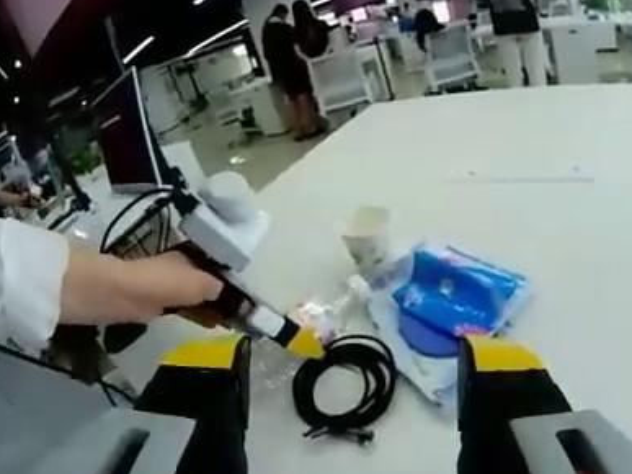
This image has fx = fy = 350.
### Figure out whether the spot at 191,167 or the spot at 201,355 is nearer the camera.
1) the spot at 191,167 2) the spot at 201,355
2

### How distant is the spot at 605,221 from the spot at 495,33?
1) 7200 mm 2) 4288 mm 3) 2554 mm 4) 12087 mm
3

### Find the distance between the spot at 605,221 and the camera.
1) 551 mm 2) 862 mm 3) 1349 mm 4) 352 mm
4

